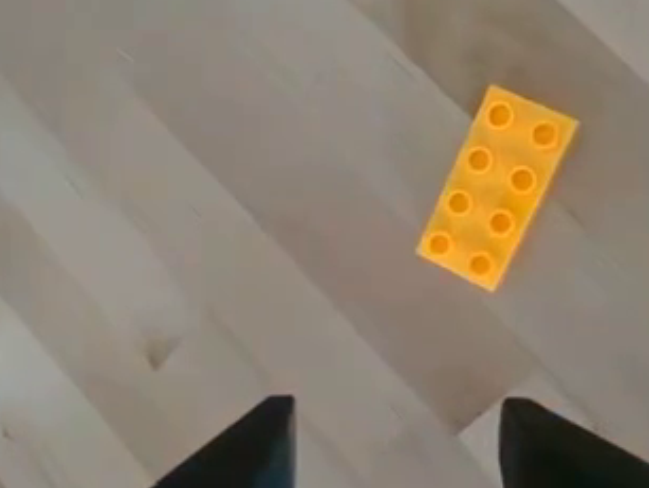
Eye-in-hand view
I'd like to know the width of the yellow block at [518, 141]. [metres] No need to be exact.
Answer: 0.03 metres
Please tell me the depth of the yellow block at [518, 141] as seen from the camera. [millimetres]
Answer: 236 millimetres
